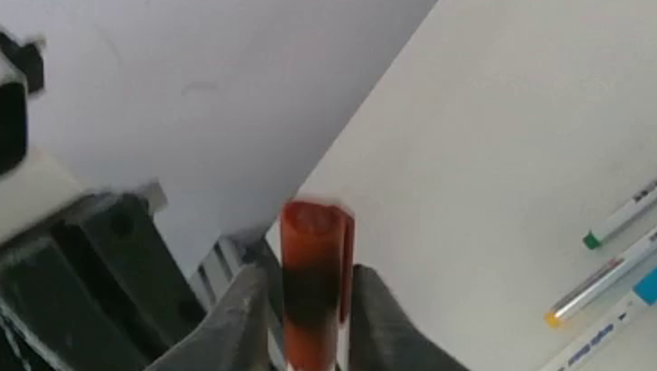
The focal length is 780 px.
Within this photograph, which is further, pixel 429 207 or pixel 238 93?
pixel 238 93

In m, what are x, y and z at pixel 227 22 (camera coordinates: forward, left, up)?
(0.736, 0.096, 0.153)

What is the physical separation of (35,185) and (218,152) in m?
0.56

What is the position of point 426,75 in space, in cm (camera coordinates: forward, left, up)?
(68.1, -8.4, 9.6)

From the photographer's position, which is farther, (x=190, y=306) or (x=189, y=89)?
(x=189, y=89)

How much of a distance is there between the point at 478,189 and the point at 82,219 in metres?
0.38

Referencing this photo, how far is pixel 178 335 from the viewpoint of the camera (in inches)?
8.81

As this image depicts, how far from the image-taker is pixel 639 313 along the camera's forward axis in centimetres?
41.2

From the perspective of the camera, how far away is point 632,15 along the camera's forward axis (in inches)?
20.46

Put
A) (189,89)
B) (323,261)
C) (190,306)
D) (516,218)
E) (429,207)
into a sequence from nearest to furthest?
(323,261), (190,306), (516,218), (429,207), (189,89)

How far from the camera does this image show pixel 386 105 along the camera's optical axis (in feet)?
2.32

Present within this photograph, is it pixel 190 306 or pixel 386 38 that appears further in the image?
pixel 386 38

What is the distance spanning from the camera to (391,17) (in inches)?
30.75

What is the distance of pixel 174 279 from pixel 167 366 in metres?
0.14

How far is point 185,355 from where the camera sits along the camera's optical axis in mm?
98

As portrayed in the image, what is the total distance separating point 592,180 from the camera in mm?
480

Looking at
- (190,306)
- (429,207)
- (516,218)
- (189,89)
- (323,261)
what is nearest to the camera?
(323,261)

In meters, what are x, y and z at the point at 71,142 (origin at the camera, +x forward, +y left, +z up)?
(0.745, 0.247, 0.041)

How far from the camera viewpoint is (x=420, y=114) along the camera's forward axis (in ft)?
2.16

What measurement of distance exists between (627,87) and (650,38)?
0.04m

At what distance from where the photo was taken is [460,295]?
0.52 meters

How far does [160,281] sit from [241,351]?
5.25 inches

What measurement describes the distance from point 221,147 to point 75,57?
0.17m
